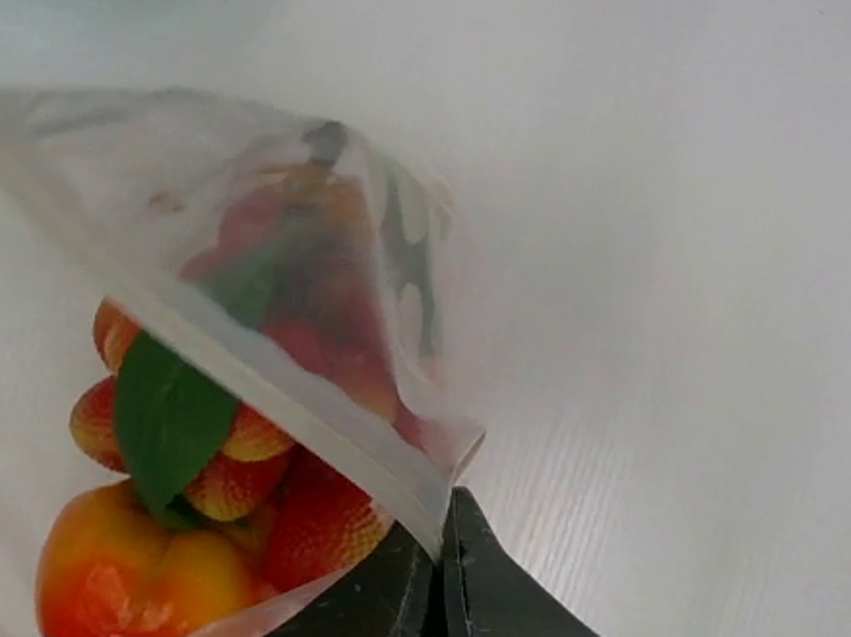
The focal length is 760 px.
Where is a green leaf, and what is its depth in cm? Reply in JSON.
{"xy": [173, 411], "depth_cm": 20.2}
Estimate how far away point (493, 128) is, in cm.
38.0
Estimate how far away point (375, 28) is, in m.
0.374
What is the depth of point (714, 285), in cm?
39.2
